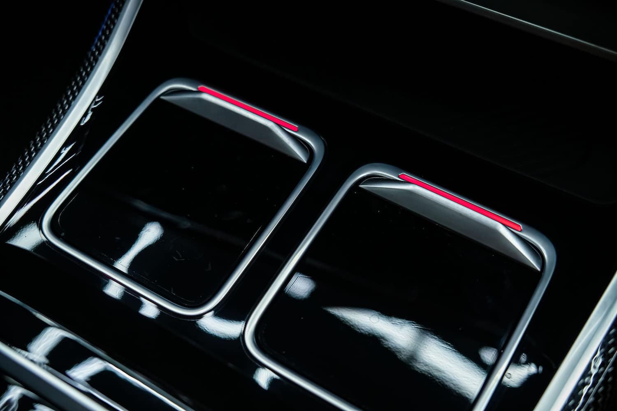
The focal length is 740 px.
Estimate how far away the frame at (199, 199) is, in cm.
32.4
